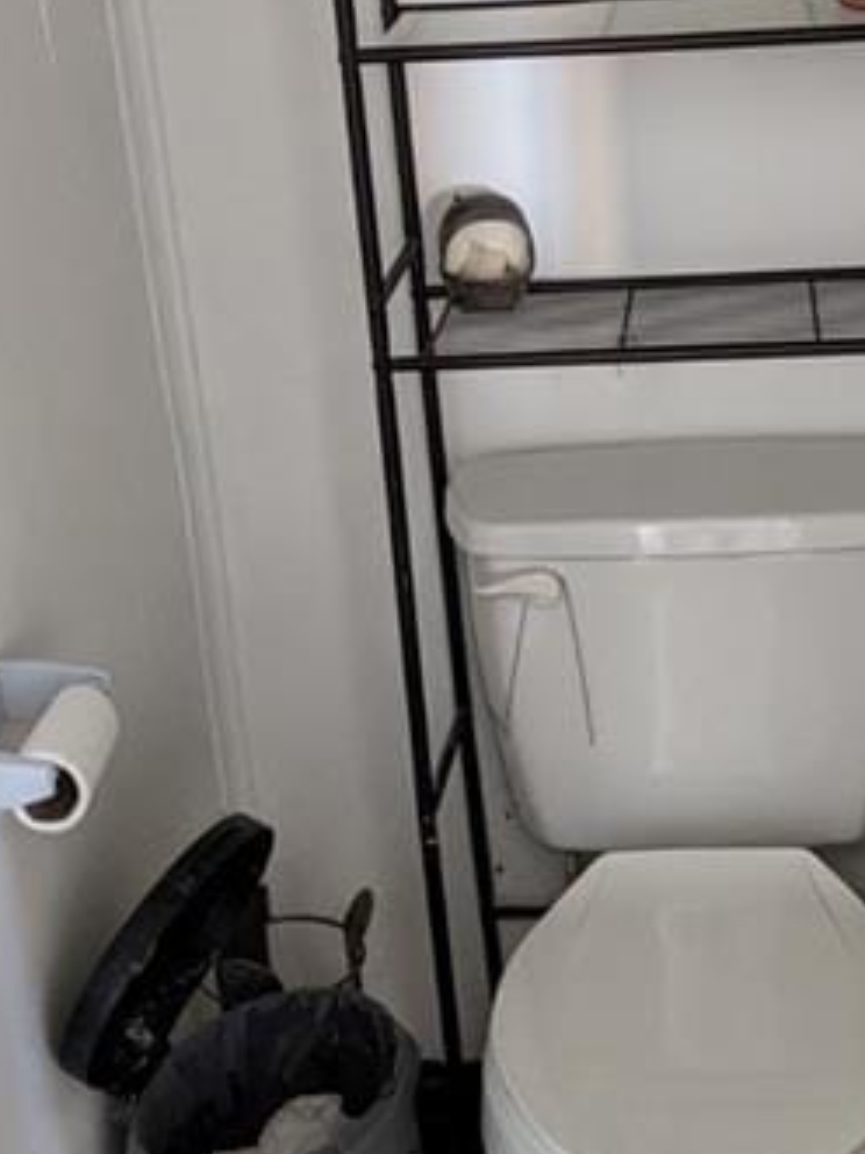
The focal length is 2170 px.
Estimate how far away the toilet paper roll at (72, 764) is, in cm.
158.5
